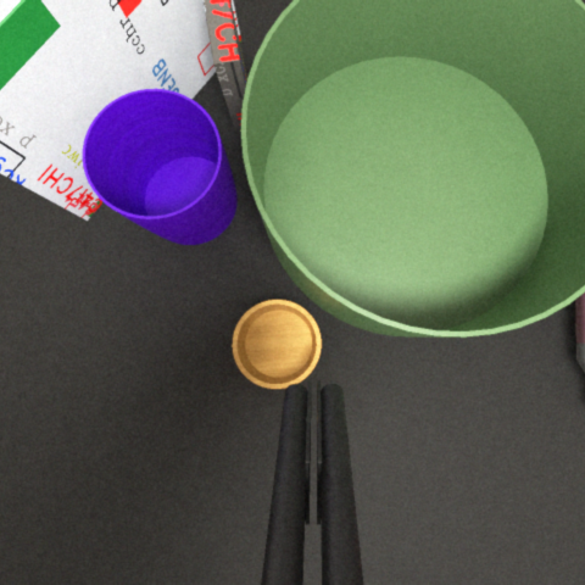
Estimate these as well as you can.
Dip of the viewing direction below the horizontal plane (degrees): 83°
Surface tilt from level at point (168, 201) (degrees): 0°
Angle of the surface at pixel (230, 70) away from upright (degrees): 0°
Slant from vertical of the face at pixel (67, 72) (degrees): 0°
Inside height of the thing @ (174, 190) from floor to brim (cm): 8 cm
